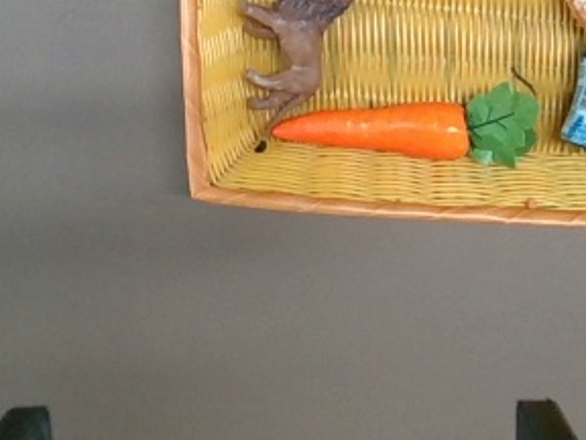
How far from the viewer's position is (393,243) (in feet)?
2.00

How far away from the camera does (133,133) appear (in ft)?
1.98

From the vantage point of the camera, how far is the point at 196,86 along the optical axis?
526mm

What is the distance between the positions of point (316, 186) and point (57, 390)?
0.920 feet

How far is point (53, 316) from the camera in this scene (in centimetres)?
64.7

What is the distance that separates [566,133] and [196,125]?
0.26 meters

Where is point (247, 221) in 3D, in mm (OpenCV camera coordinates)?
(-35, -1, 614)

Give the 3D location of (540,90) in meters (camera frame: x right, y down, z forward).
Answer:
(0.183, -0.096, 0.567)

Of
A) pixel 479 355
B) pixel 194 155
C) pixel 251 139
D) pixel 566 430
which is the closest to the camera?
pixel 566 430

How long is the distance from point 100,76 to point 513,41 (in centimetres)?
31.0

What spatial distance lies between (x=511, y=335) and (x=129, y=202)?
315 mm

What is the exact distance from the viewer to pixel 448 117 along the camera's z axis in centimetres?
55.3

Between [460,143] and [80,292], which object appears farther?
[80,292]

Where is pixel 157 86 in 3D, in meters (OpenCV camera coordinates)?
(-0.102, -0.101, 0.594)

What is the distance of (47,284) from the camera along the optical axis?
0.64 metres

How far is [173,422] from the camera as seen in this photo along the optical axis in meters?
0.66

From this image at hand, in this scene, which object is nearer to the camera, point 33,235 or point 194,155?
point 194,155

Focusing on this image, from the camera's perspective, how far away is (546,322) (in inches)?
24.23

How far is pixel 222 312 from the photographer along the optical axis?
63.5 centimetres

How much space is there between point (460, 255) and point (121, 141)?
0.27 meters

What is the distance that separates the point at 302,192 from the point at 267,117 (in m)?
0.07

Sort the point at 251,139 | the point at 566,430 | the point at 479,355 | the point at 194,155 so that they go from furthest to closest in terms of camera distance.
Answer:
the point at 479,355 → the point at 251,139 → the point at 194,155 → the point at 566,430
